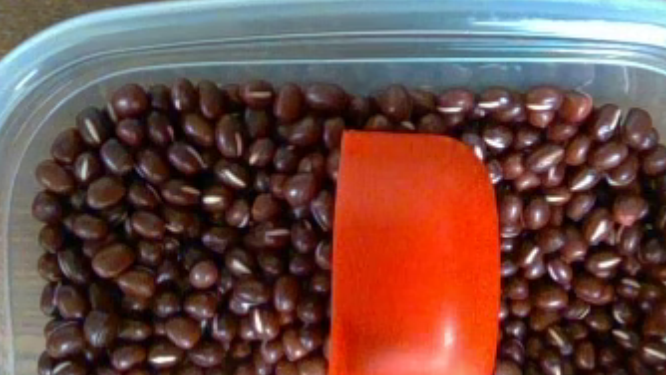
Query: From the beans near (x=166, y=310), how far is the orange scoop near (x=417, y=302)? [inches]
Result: 2.2
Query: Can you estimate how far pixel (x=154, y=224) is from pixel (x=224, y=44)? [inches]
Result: 1.5
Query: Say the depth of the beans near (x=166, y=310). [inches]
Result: 5.2
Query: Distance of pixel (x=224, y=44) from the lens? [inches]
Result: 4.7
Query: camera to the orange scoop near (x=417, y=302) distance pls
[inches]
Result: 4.1
